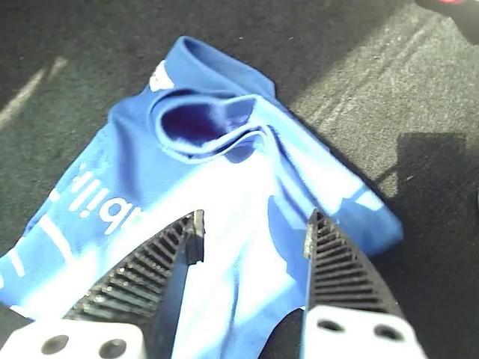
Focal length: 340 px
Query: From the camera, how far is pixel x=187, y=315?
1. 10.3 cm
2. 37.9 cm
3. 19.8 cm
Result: 3
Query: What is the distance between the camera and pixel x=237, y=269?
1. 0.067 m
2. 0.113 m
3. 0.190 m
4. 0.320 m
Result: 3
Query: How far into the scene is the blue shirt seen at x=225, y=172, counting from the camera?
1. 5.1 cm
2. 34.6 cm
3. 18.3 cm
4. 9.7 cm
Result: 3
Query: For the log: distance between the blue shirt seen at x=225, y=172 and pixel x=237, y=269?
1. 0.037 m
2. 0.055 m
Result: 2
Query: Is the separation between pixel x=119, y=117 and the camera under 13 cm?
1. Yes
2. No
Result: 2
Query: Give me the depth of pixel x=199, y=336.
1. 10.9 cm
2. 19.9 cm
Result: 2
